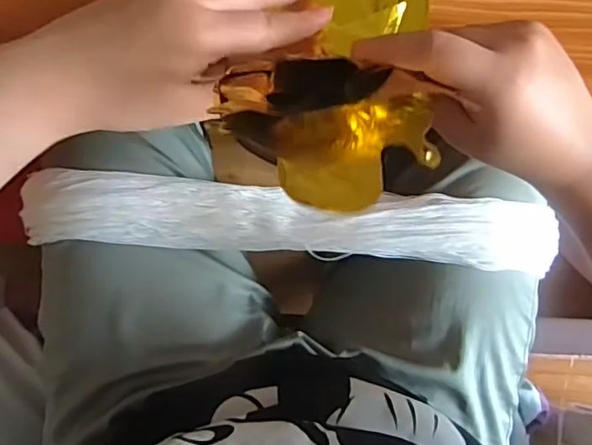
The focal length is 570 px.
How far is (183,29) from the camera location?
29.3cm

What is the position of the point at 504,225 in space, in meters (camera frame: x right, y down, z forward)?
(0.189, 0.003, 0.517)

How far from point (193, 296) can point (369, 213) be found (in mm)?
177

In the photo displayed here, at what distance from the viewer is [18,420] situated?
571mm

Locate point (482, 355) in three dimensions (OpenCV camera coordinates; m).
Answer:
(0.170, 0.121, 0.518)

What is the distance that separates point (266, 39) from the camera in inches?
12.13

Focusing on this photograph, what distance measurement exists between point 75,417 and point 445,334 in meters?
0.333

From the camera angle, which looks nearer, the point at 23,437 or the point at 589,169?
the point at 589,169

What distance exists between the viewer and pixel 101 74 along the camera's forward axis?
0.955 feet

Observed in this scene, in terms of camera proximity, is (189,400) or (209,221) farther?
(209,221)

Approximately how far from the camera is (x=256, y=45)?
307 mm

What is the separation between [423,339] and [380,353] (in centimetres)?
4.1

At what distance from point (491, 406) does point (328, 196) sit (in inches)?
15.48

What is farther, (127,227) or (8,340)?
(8,340)

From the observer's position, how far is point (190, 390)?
471 mm

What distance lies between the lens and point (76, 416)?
487 mm

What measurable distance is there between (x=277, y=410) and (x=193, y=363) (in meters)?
0.099

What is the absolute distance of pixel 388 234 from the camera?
0.521 meters

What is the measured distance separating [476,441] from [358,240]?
0.210 m

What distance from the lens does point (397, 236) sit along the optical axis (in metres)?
0.521

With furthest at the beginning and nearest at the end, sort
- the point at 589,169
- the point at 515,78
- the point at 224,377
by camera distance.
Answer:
the point at 224,377, the point at 589,169, the point at 515,78

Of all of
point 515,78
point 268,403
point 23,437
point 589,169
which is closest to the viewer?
point 515,78

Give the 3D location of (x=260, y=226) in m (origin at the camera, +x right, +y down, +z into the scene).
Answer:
(-0.033, 0.003, 0.521)
